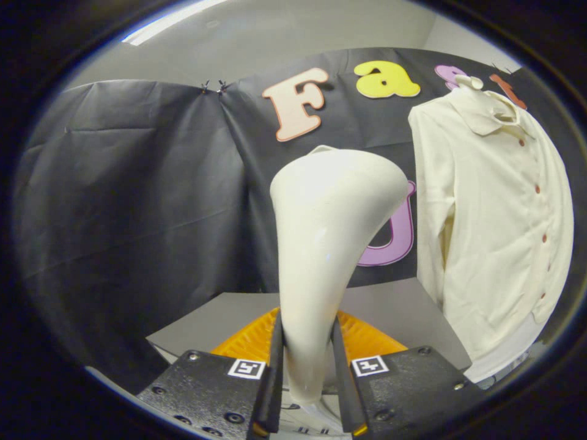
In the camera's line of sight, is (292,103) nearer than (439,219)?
No

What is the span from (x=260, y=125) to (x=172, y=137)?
0.33 m

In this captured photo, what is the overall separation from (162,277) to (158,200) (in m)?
0.26

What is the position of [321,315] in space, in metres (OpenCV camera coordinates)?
(0.016, 0.063, 0.103)

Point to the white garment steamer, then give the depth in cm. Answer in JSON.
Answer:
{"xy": [330, 238], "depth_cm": 10.5}

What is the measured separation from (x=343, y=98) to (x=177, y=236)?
755mm

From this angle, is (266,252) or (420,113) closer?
(420,113)

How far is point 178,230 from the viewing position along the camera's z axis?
0.53 meters

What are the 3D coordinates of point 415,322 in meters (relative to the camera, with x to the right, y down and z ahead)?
(0.178, 0.174, 0.218)

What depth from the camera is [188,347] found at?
24.1 cm

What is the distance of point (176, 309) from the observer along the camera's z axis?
468mm

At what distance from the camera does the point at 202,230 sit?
0.56 m

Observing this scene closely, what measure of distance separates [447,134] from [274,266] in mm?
645

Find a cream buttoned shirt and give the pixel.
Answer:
(495,232)

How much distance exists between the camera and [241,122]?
694 millimetres

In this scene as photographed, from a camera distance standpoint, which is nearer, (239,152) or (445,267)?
(445,267)

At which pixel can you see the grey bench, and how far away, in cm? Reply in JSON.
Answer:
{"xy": [396, 312], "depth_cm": 26.5}

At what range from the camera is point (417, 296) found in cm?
29.3

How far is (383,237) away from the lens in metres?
0.64

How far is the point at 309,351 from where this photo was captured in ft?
0.32
